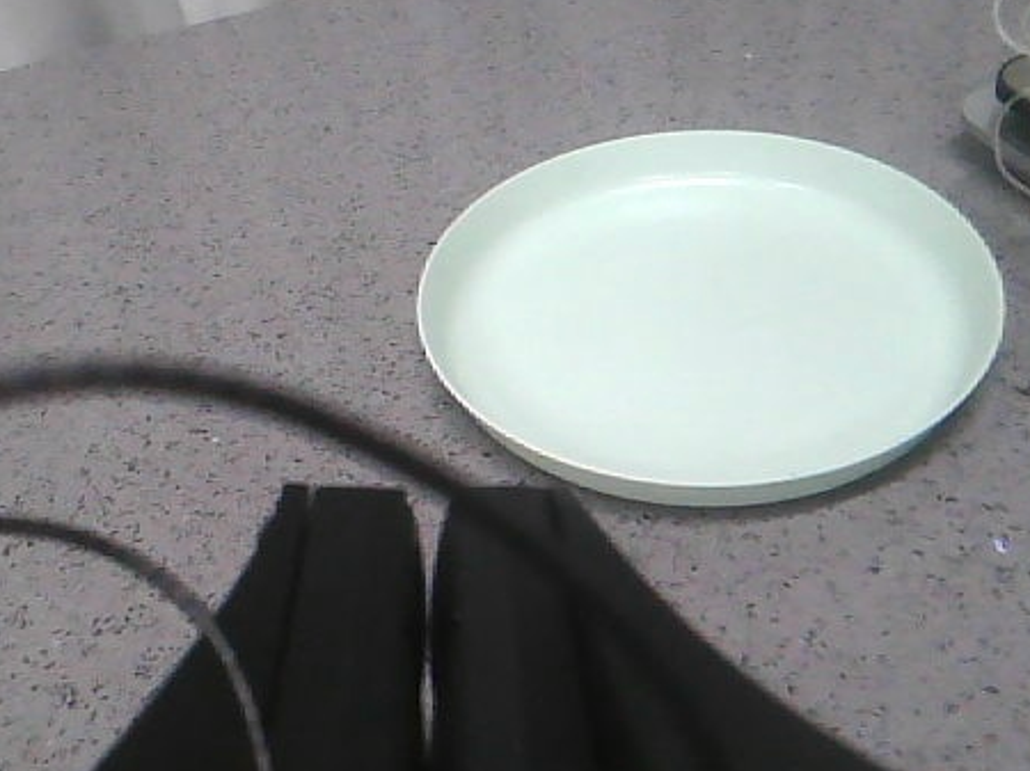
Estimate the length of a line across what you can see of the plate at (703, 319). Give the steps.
True span ≈ 17.7 cm
Opposite edges: (417, 318), (1003, 318)
Span in pixels = 1003 − 417 = 586 px
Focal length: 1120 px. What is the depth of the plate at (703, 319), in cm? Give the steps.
Distance = focal length × true span ÷ span in pixels = 1120 × 17.7 ÷ 586 = 33.8 cm
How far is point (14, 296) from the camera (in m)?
0.452
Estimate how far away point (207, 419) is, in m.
0.379
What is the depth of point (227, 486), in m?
0.352
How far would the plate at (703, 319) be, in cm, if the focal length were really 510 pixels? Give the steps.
Distance = focal length × true span ÷ span in pixels = 510 × 17.7 ÷ 586 = 15.4 cm
